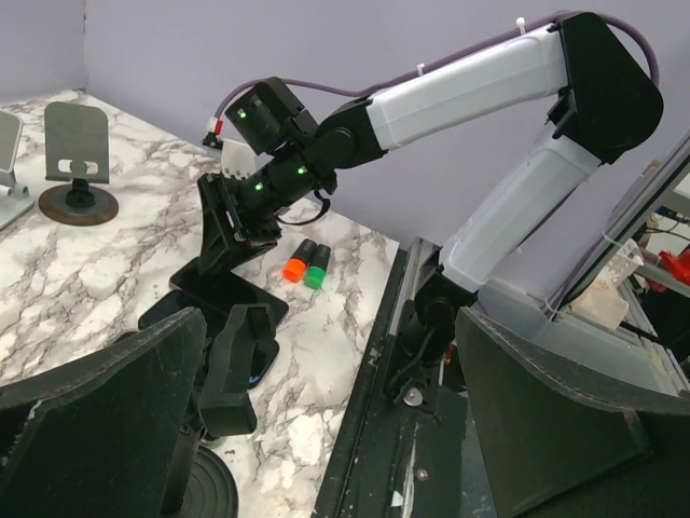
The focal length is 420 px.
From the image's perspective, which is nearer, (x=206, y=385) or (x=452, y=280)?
(x=206, y=385)

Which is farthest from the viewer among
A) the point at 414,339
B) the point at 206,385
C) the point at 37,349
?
the point at 414,339

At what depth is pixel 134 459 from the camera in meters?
0.099

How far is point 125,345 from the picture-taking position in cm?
10.4

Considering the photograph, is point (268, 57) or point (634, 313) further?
point (634, 313)

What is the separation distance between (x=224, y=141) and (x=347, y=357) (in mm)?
316

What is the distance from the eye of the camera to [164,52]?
0.788 m

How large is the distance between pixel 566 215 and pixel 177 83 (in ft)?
2.518

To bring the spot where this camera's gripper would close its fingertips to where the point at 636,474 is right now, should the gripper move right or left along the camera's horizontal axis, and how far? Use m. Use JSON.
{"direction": "right", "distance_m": 0.047}

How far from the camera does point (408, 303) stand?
0.664 m

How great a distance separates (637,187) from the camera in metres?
0.679

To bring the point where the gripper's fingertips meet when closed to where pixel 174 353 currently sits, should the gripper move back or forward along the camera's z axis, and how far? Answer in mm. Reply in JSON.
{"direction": "back", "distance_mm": 27}

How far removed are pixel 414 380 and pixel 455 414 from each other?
0.068m

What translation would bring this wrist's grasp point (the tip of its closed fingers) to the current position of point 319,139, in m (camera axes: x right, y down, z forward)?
(-0.023, -0.146, 0.282)

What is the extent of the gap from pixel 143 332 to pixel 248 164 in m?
0.453

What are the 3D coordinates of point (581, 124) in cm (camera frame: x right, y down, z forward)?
(20.5, -12.3, 36.8)

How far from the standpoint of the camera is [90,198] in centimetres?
58.4

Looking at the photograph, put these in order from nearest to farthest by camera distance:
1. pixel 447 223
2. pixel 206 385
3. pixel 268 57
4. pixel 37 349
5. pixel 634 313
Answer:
1. pixel 206 385
2. pixel 37 349
3. pixel 268 57
4. pixel 447 223
5. pixel 634 313

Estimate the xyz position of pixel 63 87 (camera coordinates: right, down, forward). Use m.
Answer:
(-0.557, -0.343, 0.814)

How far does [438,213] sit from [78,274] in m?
0.595

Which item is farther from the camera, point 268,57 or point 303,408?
point 268,57

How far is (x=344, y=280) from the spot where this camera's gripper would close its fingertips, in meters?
0.524

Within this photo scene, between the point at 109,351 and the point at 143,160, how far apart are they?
72.1cm

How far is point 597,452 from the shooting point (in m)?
0.065

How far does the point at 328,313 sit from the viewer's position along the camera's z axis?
600 millimetres

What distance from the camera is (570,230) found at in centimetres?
75.4

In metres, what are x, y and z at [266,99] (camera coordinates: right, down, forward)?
(-0.085, -0.170, 0.436)
